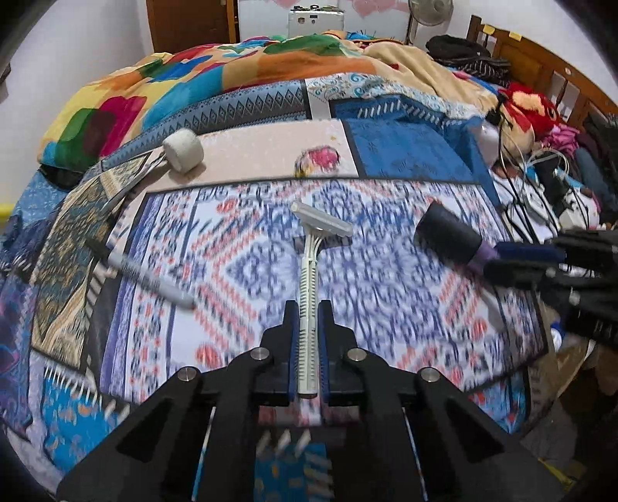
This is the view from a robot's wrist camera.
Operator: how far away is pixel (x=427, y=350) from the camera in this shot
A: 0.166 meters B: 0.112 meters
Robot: B: 0.112 meters
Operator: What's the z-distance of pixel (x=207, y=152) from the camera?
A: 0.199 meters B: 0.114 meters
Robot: A: 0.199 meters
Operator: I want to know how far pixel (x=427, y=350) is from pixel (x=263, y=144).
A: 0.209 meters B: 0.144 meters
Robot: A: 0.209 meters
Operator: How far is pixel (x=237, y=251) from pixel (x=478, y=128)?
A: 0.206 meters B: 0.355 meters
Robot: B: 0.355 meters
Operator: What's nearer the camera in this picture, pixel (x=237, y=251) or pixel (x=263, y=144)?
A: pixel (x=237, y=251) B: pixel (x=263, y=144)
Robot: A: pixel (x=237, y=251)
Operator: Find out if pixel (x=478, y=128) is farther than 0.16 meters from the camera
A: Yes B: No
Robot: A: Yes
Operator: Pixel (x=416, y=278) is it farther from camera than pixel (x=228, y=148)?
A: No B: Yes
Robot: A: No
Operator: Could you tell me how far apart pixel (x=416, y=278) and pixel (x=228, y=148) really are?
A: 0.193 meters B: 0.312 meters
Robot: A: 0.193 meters
